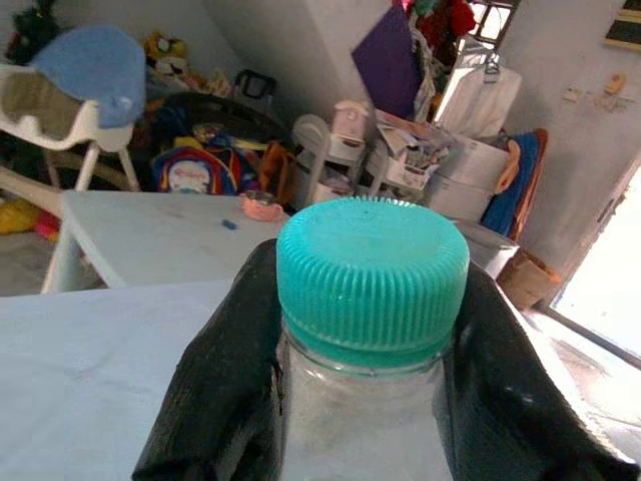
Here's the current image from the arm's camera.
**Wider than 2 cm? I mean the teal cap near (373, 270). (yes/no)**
yes

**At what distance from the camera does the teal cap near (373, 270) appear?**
Somewhere near 2.4 in.

